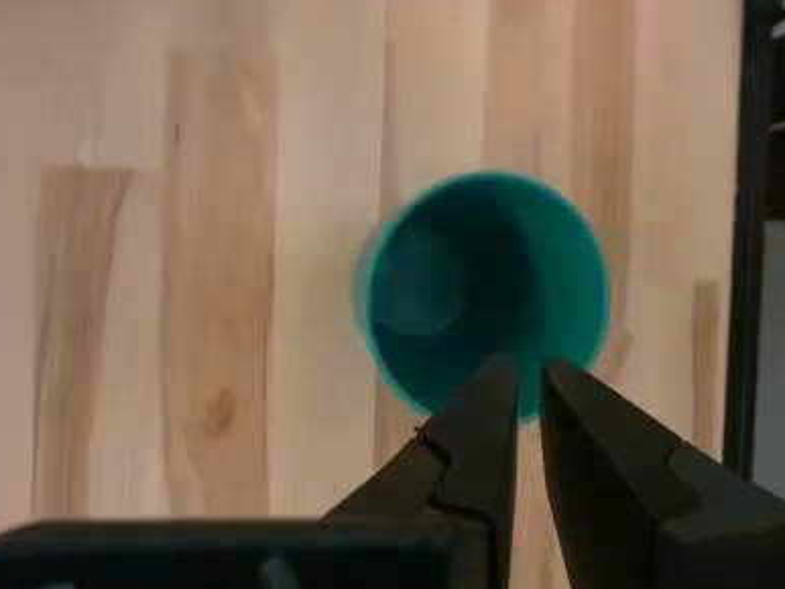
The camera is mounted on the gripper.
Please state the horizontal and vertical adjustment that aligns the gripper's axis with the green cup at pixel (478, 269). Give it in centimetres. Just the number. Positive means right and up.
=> -0.7, -4.3
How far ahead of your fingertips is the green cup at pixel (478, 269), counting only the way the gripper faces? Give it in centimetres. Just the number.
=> 17.4
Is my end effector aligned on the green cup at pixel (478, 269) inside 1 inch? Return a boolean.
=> false
